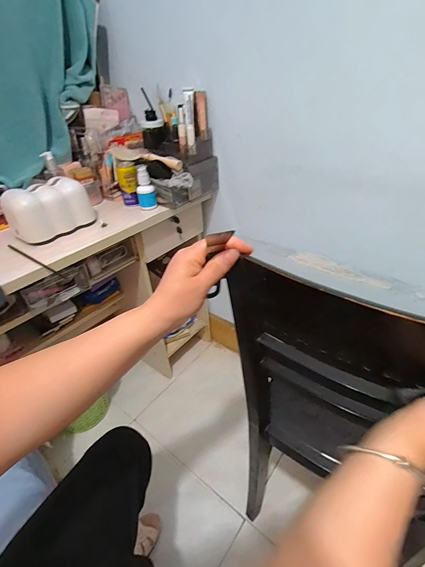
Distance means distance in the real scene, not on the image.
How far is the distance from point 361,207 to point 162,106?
65.6 centimetres

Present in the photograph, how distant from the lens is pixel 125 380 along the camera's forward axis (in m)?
1.226

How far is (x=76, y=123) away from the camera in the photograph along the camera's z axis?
932mm

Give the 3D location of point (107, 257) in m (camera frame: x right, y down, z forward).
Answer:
(-0.289, -0.072, 0.825)

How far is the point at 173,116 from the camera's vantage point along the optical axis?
893mm

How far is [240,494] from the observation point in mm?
876

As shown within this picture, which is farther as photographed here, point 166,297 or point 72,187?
point 72,187

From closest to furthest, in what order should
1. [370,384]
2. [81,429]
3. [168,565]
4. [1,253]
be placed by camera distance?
[370,384] → [1,253] → [168,565] → [81,429]

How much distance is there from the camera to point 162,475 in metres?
0.973

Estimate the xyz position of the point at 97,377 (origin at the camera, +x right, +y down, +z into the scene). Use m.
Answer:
(-0.120, 0.097, 0.308)

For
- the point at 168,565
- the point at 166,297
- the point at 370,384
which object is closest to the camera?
the point at 166,297

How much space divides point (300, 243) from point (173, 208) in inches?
15.63

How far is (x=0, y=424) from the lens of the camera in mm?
269

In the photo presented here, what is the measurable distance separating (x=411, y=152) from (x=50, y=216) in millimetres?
887

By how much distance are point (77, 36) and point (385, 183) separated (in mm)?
954

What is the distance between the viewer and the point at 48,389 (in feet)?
0.951

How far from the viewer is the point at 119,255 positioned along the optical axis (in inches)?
33.28

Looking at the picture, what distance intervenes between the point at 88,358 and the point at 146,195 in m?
0.661

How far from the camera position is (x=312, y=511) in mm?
256

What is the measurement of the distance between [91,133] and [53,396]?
33.04 inches

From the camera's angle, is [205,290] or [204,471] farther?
[204,471]

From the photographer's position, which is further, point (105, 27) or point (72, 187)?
point (105, 27)

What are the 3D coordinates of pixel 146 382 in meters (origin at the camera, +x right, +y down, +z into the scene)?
(-0.273, 0.409, 1.234)
